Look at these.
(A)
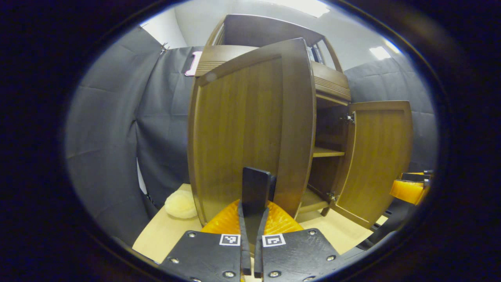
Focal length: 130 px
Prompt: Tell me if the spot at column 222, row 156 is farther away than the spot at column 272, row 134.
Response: Yes.

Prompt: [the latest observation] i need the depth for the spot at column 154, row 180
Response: 59.6 centimetres.

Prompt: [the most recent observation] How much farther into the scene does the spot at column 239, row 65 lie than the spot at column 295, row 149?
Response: 2.9 centimetres.

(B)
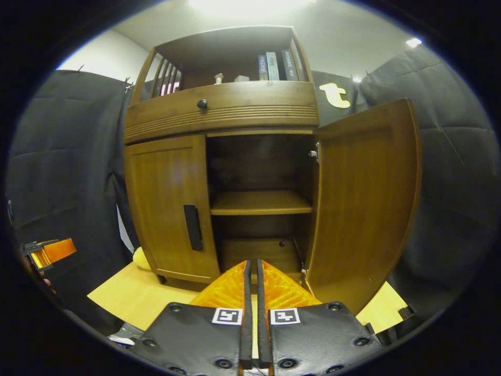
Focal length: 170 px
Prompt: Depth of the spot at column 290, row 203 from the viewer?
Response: 49.3 centimetres.

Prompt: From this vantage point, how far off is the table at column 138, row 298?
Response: 39.0 centimetres.

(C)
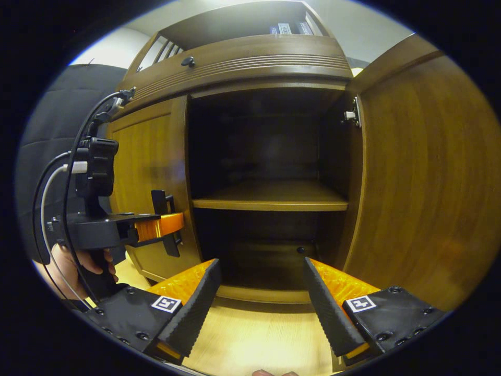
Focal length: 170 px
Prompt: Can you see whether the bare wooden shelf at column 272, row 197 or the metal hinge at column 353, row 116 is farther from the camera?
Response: The bare wooden shelf.

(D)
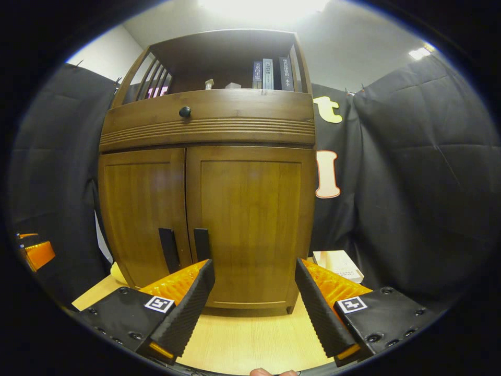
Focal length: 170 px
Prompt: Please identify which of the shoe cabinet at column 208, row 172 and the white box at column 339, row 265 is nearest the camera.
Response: The shoe cabinet.

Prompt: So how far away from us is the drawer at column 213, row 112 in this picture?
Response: 32.4 centimetres.

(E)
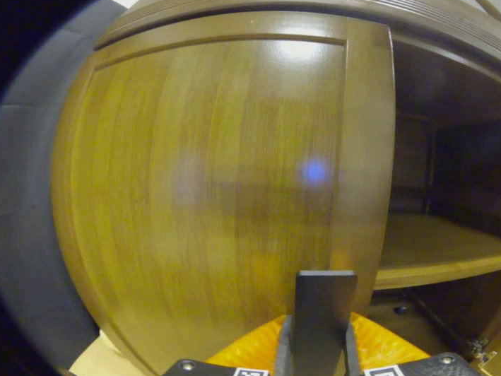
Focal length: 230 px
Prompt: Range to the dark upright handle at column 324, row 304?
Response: 10.6 centimetres.

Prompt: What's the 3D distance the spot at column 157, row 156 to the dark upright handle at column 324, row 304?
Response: 15.4 centimetres.

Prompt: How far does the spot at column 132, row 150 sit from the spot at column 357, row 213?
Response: 17.1 centimetres.

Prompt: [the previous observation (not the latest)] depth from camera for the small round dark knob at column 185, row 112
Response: 30.3 centimetres.

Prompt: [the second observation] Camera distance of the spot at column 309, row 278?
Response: 42.9 centimetres.

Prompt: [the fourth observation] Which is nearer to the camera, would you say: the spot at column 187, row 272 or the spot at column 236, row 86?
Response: The spot at column 187, row 272.

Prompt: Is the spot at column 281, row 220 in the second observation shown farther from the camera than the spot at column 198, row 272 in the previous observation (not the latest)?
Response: Yes.

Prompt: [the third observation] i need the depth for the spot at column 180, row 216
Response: 28.0 centimetres.

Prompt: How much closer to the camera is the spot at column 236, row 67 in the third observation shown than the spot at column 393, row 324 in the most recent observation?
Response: 11.4 centimetres.

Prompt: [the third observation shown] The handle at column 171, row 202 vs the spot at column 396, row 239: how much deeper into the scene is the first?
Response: 16.9 centimetres.

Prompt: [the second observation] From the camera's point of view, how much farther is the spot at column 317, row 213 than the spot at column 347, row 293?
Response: 18.3 centimetres.

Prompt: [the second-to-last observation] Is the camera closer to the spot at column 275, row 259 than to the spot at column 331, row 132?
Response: Yes.

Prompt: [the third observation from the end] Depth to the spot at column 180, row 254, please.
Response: 31.3 centimetres.

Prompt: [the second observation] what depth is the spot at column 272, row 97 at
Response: 36.4 centimetres.

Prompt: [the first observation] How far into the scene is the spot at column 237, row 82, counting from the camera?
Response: 14.3 centimetres.

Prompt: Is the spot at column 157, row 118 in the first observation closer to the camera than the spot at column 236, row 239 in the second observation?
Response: Yes.

